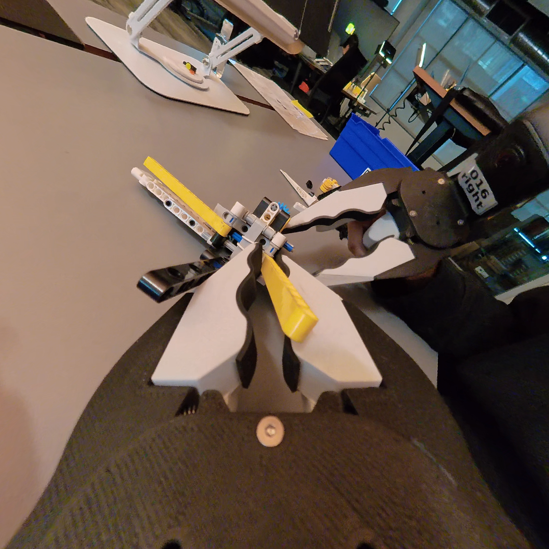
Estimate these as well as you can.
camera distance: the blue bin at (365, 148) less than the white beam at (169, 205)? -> no
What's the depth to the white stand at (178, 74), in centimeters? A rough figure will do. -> 37
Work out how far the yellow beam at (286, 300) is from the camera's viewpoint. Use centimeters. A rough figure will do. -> 9
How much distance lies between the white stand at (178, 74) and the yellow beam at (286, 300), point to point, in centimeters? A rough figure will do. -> 46
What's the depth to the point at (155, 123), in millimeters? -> 273
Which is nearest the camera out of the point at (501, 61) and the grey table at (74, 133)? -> grey table at (74, 133)
